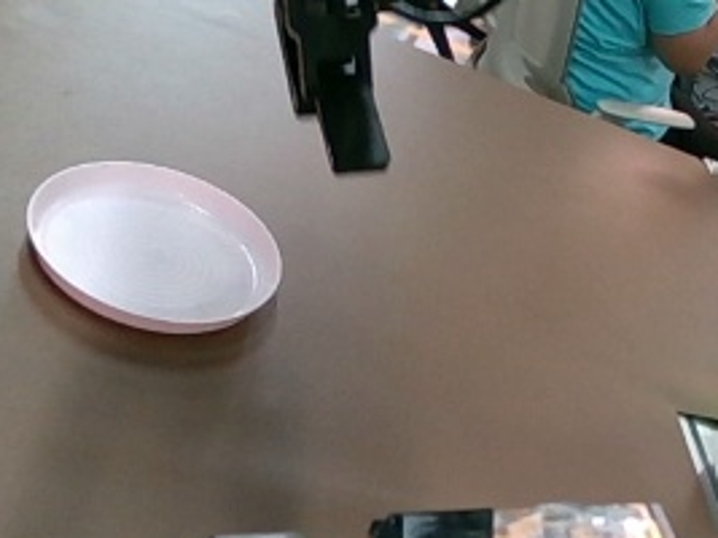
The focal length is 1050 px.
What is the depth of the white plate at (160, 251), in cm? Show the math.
Real span ≈ 19.2 cm
Opposite edges: (31, 207), (276, 289)
Span in the image = √((276 − 31)² + (289 − 207)²) = 258 px
Depth = focal length × real span ÷ span in the image = 1050 × 19.2 ÷ 258 = 78.1 cm
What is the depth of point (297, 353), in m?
0.798
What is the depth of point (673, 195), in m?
1.409
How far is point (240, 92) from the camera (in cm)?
109.5
